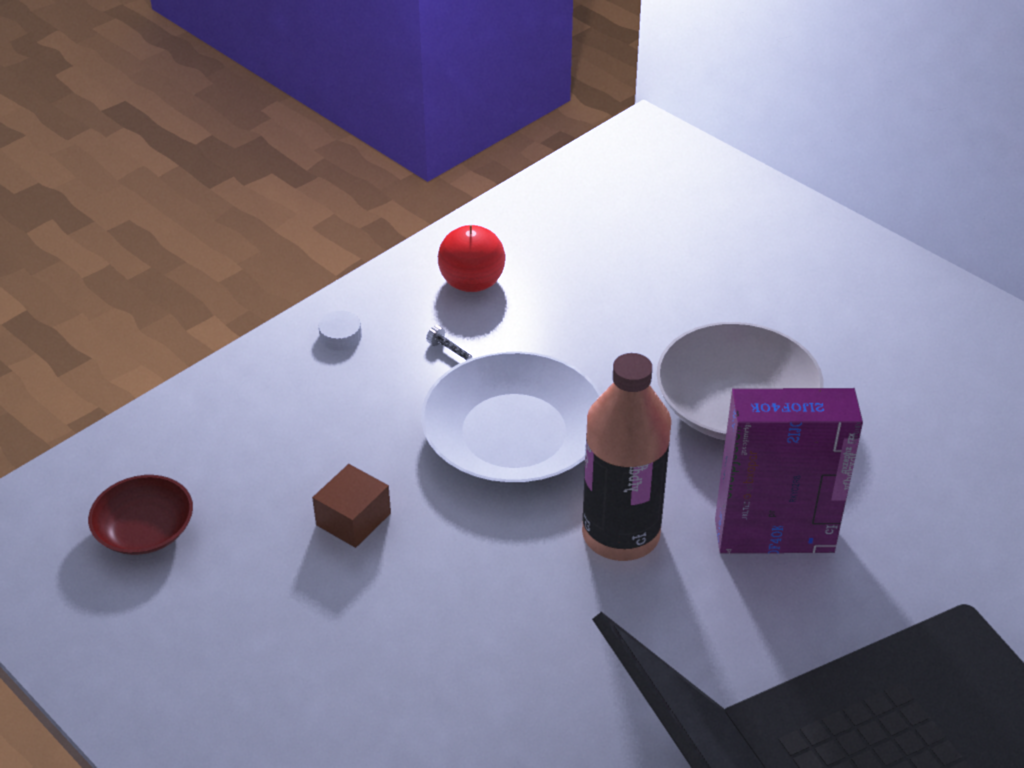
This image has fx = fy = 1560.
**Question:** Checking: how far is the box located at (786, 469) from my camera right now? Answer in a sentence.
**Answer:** In camera coordinates, the box located at (786, 469) has a depth of 1.22 m.

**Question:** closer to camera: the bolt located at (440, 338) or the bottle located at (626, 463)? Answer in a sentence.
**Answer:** Of the bolt located at (440, 338) and the bottle located at (626, 463), the lower depth value goes to the bottle.

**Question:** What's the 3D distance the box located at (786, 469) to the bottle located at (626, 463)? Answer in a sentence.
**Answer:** Going straight from the box located at (786, 469) to the bottle located at (626, 463) covers 0.13 m.

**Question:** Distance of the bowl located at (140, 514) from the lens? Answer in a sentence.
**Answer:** The camera is separated from the bowl located at (140, 514) by 1.32 m.

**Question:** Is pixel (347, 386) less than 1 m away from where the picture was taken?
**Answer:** No

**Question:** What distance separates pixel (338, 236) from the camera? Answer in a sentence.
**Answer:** From the viewpoint of this photo, pixel (338, 236) is 2.62 m away.

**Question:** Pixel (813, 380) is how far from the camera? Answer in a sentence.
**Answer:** In this image, the depth of pixel (813, 380) is roughly 1.40 m.

